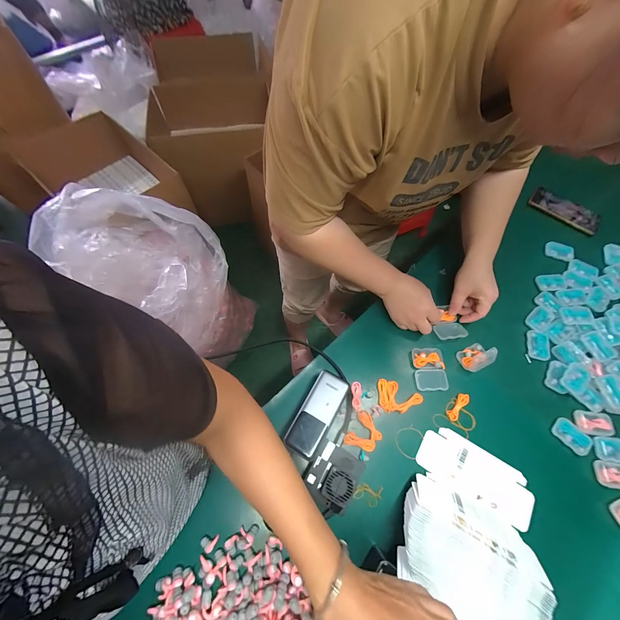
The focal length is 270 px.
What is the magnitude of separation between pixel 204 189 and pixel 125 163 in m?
0.459

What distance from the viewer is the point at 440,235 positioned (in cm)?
152.4

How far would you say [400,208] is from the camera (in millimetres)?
429

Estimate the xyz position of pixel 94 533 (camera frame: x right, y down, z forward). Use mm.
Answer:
(-146, 152, 184)

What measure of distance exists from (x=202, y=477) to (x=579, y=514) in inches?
22.77

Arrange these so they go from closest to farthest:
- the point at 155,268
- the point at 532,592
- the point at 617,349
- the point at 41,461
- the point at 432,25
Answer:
the point at 41,461
the point at 432,25
the point at 532,592
the point at 617,349
the point at 155,268

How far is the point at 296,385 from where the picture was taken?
476 mm

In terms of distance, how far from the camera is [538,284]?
583 millimetres

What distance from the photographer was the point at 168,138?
116.5 centimetres

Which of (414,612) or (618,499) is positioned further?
(618,499)

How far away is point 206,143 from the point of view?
1163mm

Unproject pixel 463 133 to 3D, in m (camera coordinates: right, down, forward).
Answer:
(0.197, -0.226, 0.349)

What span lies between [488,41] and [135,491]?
486 mm

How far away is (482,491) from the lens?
43.1cm

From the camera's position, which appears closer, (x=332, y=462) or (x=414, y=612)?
(x=414, y=612)

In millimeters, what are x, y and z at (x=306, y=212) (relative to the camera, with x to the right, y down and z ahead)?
(-5, -136, 381)

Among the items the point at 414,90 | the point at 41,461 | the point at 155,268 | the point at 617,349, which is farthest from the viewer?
the point at 155,268

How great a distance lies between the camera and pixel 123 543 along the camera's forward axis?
0.218 m

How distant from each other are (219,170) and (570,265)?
4.442ft

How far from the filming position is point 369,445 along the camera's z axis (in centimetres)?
43.9

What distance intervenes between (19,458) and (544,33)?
41.8 cm

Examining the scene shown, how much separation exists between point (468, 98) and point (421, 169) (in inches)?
3.17

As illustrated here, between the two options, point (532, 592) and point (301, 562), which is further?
point (532, 592)
